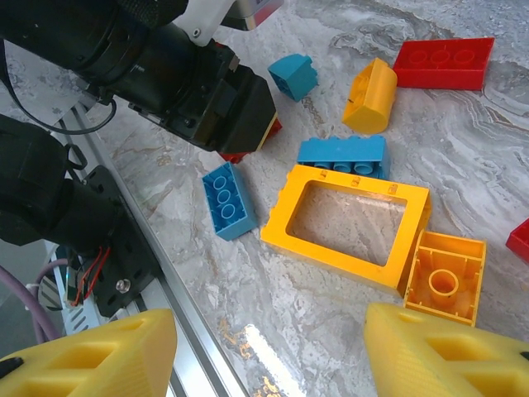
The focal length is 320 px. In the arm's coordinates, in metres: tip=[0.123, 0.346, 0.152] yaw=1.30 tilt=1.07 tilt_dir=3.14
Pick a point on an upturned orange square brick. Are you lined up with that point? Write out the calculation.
Upturned orange square brick: at (441, 277)
Where the gripper would land if it went straight down: (366, 361)
Error right in the picture ≈ 0.052 m
Error up in the picture ≈ 0.032 m
Picture right, in the arm's axes = (cos(yaw), sin(yaw)) = (cos(1.30), sin(1.30)) = (0.267, 0.964)
Picture up, in the arm's axes = (-sin(yaw), cos(yaw)) = (-0.964, 0.267)
Move = error right * picture right + error up * picture up = 0.052 * (0.267, 0.964) + 0.032 * (-0.964, 0.267) = (-0.017, 0.059) m
Target = tip + move = (0.123, 0.346) + (-0.017, 0.059) = (0.106, 0.405) m
Length of the move = sqrt((-0.017)^2 + 0.059^2) = 0.061 m
Lined up (within 0.02 m)? 0.061 >= 0.02, so no
